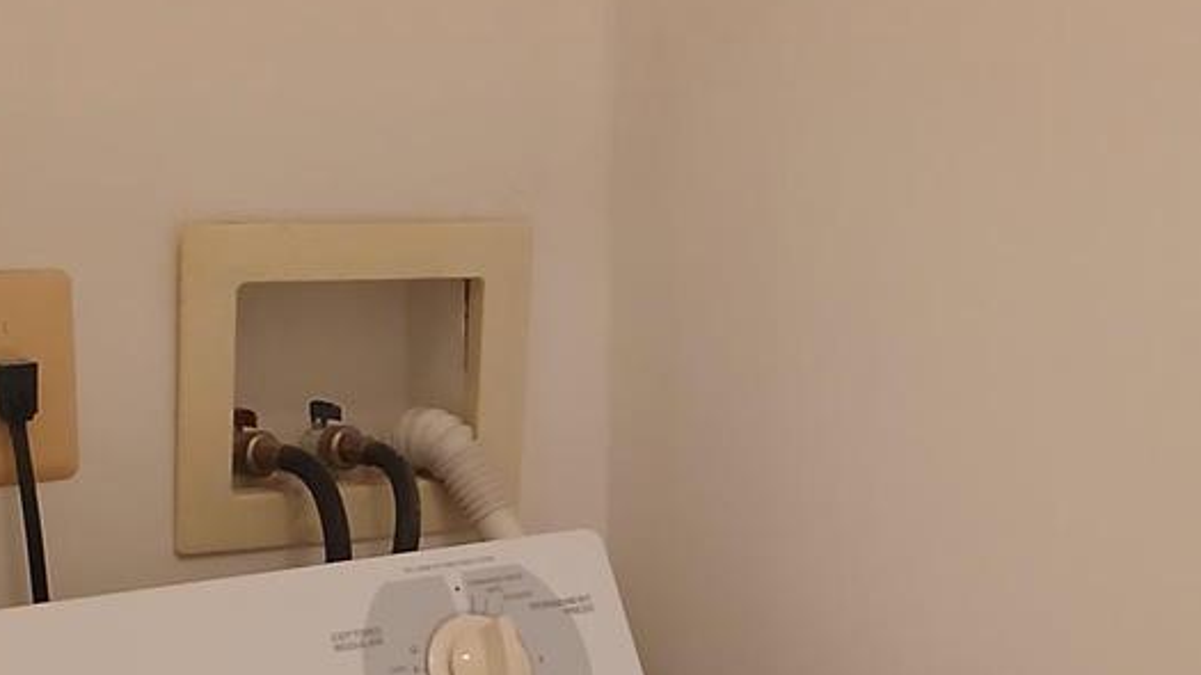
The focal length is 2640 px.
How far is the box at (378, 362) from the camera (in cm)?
173.6
